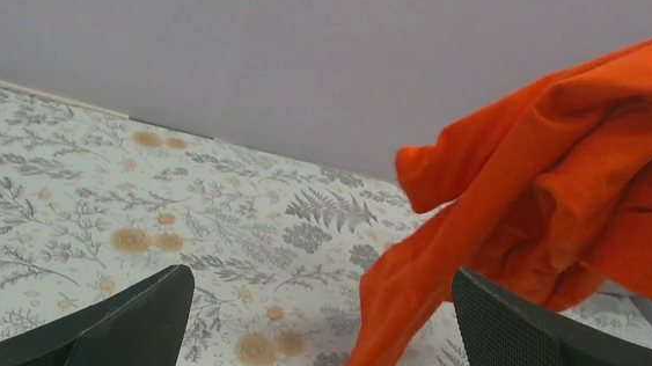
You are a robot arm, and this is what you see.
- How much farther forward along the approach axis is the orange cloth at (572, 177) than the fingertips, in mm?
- It's 103 mm.
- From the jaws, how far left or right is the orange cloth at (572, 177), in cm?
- About 14.3 cm right.
